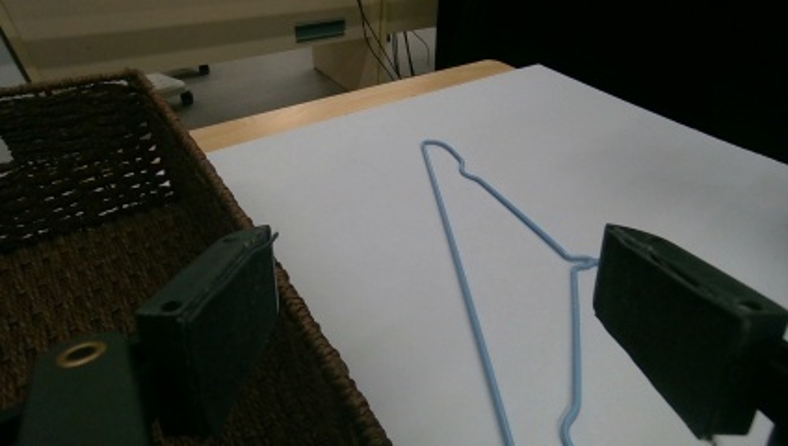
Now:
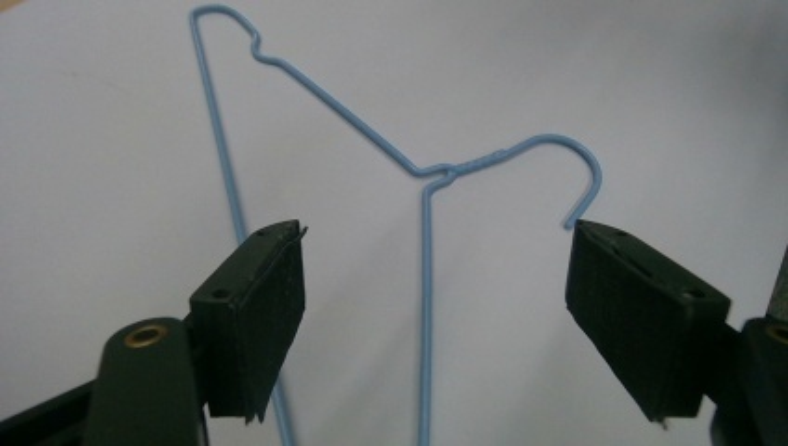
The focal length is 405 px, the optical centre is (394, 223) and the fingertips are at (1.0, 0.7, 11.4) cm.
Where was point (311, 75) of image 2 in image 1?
[496, 190]
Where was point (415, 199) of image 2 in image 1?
[566, 275]
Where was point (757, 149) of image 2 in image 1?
out of view
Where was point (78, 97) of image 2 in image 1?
[359, 173]
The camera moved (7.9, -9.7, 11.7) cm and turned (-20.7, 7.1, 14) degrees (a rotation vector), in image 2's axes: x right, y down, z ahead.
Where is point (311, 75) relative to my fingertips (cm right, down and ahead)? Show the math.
Match in image 1: (496, 190)
Lens distortion: small
Corrected for the turn = (496, 190) rotated by (20.7, -7.1, -14) degrees = (421, 14)
Shift in x = 421 - 311 = 110 px
Pixels from centre = 421 - 394 = 27 px
Depth = (focal length × move right - pixels from centre × move ahead) / shift = (405 × 7.9 - 27 × 11.7) / 110 = (3199.5 - 315.9) / 110 = 2883.6 / 110 = 26.2 cm
Right of the camera = (x - centre x) × depth / focal length = (311 - 394) × 26.2 / 405 = -5.4 cm
Down from the camera = (y - centre y) × depth / focal length = (75 - 223) × 26.2 / 405 = -9.6 cm
Offset = (right, down, depth) - fingertips = (-5.4, -9.6, 26.2) - (1.0, 0.7, 11.4) = (-6.4, -10.3, 14.8) cm
Is that point where the fingertips would close? no
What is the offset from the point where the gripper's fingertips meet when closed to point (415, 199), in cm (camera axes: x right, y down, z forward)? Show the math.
Match in image 1: (566, 275)
Lens distortion: small
Corrected for the turn = (566, 275) rotated by (20.7, -7.1, -14) degrees = (504, 91)
Shift in y = 91 - 199 = -108 px
Pixels from centre = 91 - 223 = -132 px
Depth = (focal length × move down - pixels from centre × move ahead) / shift = (405 × (-9.7) - (-132) × 11.7) / (-108) = (-3928.5 - (-1544.4)) / (-108) = -2384.1 / (-108) = 22.1 cm
Right of the camera = (x - centre x) × depth / focal length = (415 - 394) × 22.1 / 405 = 1.1 cm
Down from the camera = (y - centre y) × depth / focal length = (199 - 223) × 22.1 / 405 = -1.3 cm
Offset = (right, down, depth) - fingertips = (1.1, -1.3, 22.1) - (1.0, 0.7, 11.4) = (0.1, -2.0, 10.7) cm
Is that point where the fingertips would close? no
